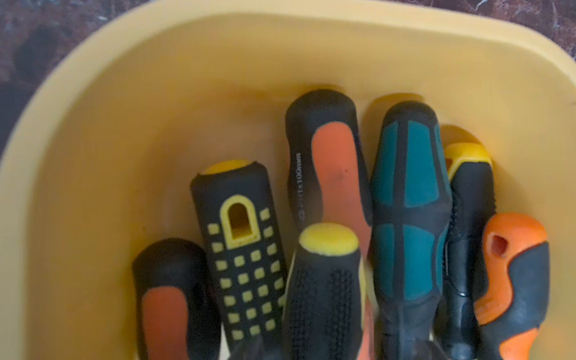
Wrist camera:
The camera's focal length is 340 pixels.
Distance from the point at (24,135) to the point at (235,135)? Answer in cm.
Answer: 7 cm
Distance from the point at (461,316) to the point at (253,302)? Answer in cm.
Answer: 9 cm
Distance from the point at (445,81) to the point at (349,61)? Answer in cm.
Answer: 4 cm
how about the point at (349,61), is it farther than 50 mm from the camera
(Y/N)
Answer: Y
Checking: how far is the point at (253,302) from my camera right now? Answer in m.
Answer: 0.11 m
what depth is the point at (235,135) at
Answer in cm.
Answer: 13 cm
